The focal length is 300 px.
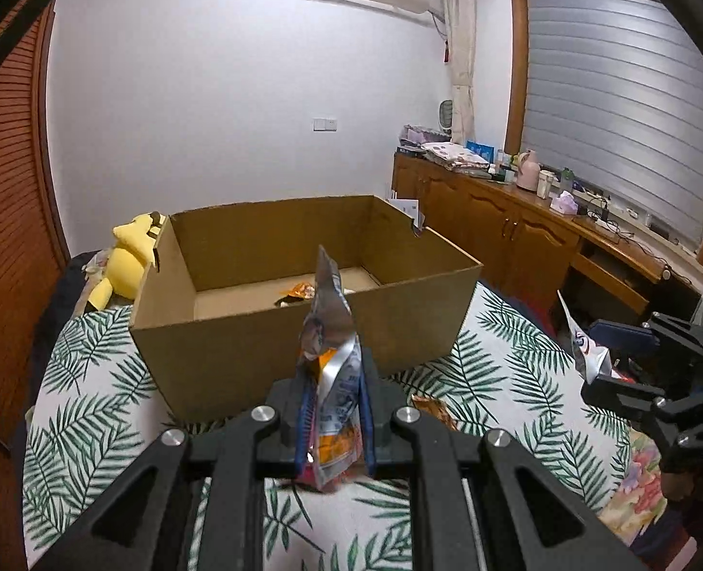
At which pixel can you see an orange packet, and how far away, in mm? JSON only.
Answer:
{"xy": [299, 290], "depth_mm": 395}

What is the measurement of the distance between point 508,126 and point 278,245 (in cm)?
190.4

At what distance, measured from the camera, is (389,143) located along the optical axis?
82.48 inches

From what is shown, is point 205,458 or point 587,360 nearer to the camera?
point 205,458

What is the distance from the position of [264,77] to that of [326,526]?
80.57 inches

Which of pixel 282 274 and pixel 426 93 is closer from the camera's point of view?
pixel 282 274

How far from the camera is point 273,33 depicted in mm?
1312

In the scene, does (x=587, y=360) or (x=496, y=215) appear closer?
(x=587, y=360)

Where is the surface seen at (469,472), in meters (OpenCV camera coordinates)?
(0.033, 0.052, 0.066)

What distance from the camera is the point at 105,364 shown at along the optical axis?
251 mm

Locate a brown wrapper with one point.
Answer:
(431, 407)

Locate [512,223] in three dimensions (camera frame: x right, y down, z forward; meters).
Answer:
(0.832, -0.315, 1.340)

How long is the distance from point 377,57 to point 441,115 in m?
0.718

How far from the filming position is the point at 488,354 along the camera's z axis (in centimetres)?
33.7

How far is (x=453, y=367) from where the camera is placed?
1.030ft

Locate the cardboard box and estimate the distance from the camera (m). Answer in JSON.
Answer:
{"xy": [253, 355], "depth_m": 0.203}

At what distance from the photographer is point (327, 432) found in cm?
9.6

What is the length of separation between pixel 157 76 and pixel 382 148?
1.693 meters

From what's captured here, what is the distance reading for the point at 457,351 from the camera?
33.7cm

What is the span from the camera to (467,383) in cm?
29.7
